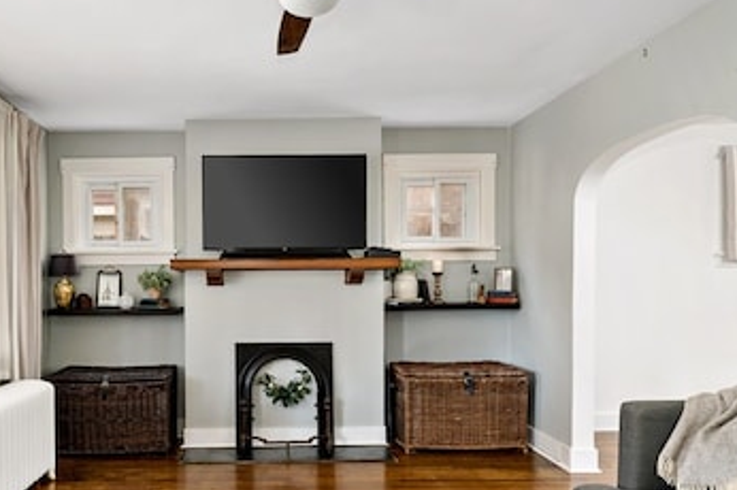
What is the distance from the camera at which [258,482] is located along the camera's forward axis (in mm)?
4182

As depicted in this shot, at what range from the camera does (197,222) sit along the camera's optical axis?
16.9 ft

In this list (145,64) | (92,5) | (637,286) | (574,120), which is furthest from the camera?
(637,286)

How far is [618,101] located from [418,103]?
1374 mm

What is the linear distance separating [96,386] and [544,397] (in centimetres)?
344

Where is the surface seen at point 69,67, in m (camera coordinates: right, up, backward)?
(-1.81, 1.06, -3.86)

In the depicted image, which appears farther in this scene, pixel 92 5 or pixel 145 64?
pixel 145 64

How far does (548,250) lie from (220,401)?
280cm

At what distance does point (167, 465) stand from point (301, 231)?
6.67 feet

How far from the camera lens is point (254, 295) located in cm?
519

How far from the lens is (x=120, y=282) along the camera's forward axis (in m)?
5.37

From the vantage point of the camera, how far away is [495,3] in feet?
11.0

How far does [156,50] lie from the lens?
368cm

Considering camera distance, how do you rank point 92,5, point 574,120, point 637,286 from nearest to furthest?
point 92,5, point 574,120, point 637,286

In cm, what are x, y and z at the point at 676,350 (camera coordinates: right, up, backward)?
(270, -97, -621)

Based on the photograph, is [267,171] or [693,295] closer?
[267,171]

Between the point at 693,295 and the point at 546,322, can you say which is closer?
the point at 546,322

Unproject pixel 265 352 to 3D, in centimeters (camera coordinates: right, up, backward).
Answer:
(-83, -86, -511)

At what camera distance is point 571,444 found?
4.71m

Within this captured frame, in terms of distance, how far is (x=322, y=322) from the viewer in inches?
207

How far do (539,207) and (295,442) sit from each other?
2.64 m

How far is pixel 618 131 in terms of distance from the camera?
167 inches

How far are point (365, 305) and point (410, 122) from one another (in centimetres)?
156
